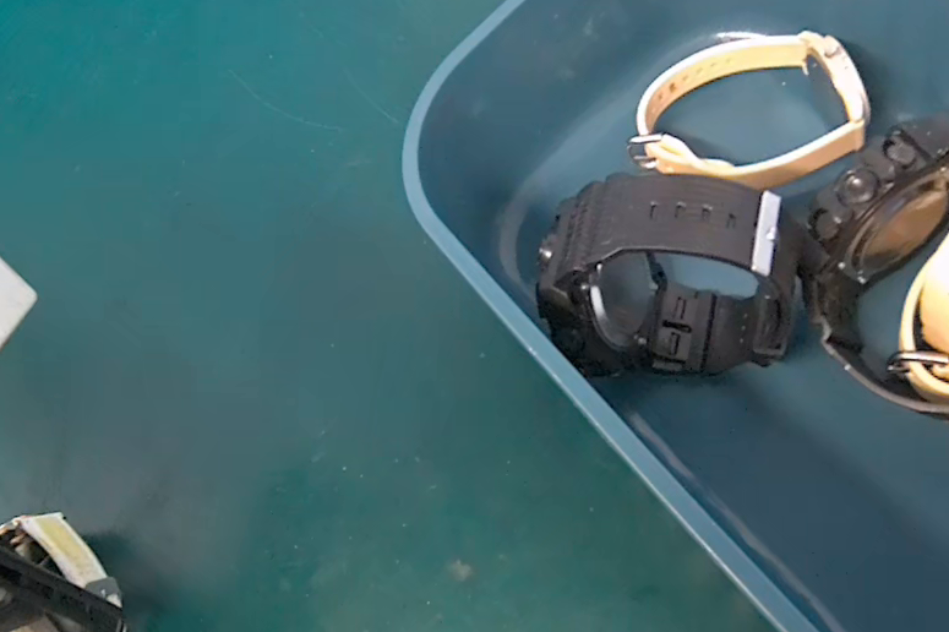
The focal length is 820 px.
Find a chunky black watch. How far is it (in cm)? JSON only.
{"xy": [622, 317], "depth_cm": 26.6}
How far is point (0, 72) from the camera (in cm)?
49.4
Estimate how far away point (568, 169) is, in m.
0.319
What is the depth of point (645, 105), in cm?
30.4
